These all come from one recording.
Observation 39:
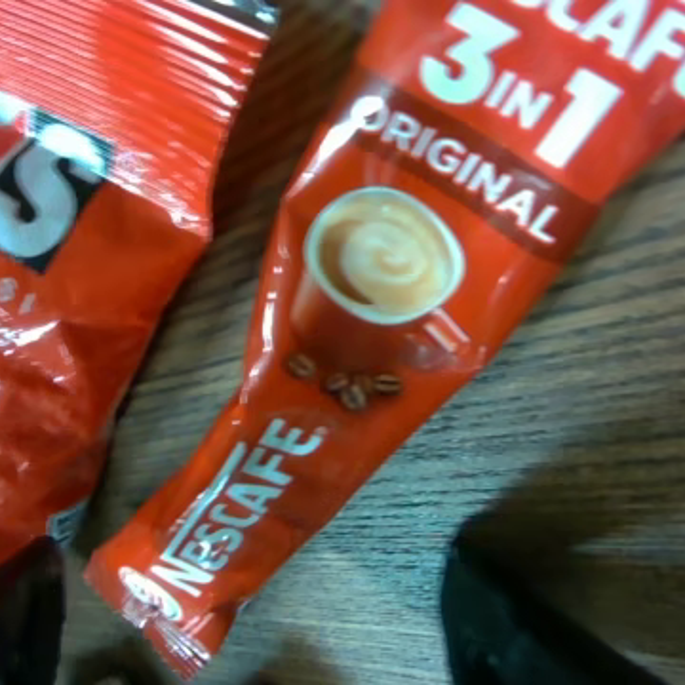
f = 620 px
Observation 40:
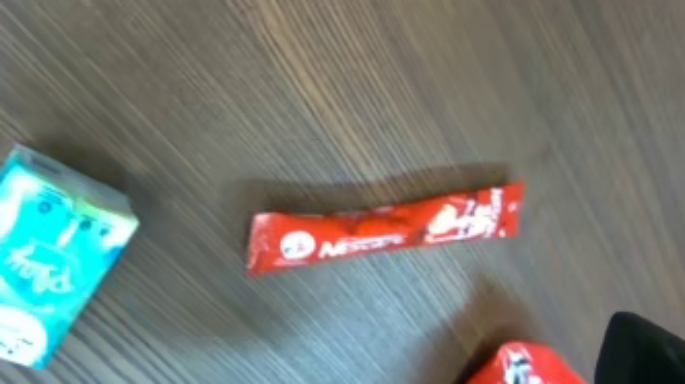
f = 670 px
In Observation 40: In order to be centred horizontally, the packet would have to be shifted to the right.
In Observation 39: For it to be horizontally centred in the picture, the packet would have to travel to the left.
